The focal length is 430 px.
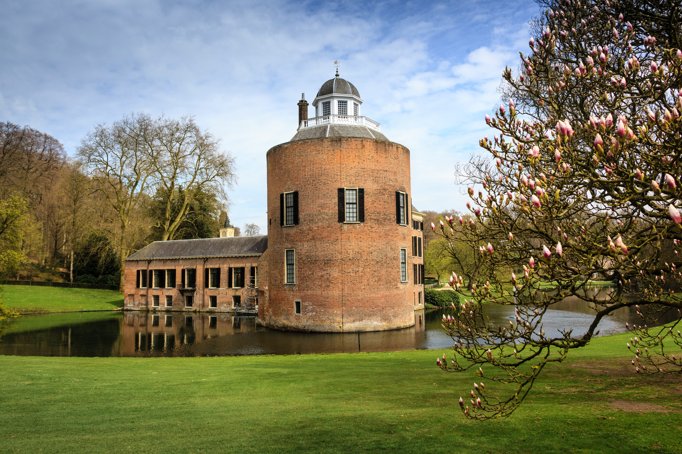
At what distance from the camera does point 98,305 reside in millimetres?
38781

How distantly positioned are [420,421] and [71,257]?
49.0 metres

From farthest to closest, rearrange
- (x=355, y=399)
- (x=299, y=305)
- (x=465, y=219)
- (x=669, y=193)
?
(x=299, y=305) → (x=355, y=399) → (x=465, y=219) → (x=669, y=193)

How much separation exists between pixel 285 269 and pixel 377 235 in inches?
215

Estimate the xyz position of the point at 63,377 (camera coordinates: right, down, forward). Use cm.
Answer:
(-657, 356, 1027)

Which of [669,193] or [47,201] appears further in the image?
[47,201]

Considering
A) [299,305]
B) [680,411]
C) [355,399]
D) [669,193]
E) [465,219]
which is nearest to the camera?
[669,193]

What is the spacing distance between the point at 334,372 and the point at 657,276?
28.0 feet

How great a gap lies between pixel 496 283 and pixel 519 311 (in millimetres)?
368

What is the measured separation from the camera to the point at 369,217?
23.3 m

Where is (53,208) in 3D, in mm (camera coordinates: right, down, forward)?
(-30931, -1968, 46656)

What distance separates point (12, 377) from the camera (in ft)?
32.6

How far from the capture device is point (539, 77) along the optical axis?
605 cm

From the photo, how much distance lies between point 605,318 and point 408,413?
26481mm

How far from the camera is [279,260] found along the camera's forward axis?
2445 centimetres

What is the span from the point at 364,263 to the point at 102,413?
16.6 metres

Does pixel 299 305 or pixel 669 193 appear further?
pixel 299 305

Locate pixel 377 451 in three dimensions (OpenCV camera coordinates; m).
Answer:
(0.47, 2.86, 5.51)

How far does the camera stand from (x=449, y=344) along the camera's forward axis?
60.6 ft

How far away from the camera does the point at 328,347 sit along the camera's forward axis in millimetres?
18422

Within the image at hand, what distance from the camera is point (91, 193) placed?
40.4 m

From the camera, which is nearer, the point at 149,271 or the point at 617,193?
the point at 617,193

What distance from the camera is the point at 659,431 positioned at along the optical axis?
5695mm
